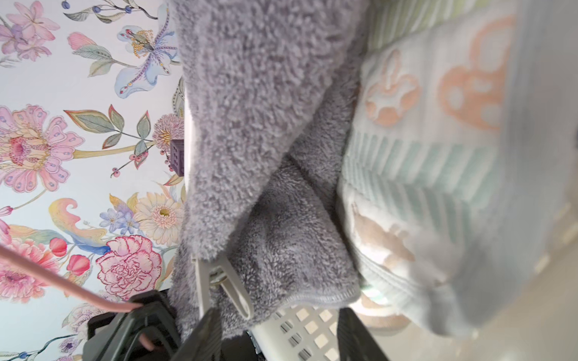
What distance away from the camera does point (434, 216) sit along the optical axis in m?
0.09

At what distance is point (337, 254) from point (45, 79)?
61.7cm

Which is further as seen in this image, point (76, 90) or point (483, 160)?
point (76, 90)

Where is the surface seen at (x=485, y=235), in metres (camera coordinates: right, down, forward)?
(0.054, 0.014, 0.072)

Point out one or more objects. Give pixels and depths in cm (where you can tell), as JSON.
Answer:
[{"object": "pale grey clothespin", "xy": [225, 285]}, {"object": "peach-mint striped towel", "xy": [435, 130], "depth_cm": 8.4}]

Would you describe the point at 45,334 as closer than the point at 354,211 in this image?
No

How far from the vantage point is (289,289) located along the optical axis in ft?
0.52

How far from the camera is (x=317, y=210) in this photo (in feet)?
0.48

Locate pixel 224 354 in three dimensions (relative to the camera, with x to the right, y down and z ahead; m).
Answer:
(-0.100, 0.249, 0.382)

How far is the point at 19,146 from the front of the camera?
0.45m

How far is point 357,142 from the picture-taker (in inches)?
4.91

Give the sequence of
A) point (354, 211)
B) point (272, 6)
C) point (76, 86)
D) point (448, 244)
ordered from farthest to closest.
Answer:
point (76, 86)
point (354, 211)
point (448, 244)
point (272, 6)

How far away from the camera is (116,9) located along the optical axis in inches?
20.00

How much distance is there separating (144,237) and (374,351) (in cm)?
65.6

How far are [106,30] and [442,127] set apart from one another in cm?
65.6

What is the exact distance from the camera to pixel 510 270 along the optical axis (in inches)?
2.57

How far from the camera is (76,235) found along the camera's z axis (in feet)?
1.69

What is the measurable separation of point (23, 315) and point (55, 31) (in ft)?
1.70
